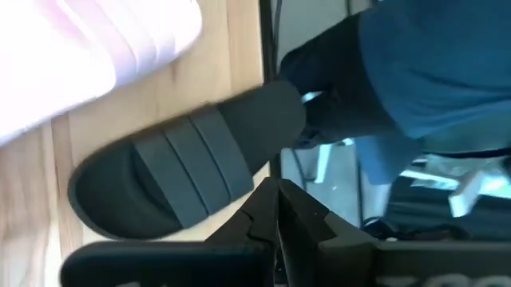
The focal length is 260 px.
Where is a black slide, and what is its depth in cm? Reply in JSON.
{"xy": [171, 174], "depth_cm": 21.3}
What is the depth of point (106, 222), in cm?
21.0
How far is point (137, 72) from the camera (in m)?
0.222
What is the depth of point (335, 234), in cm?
6.1
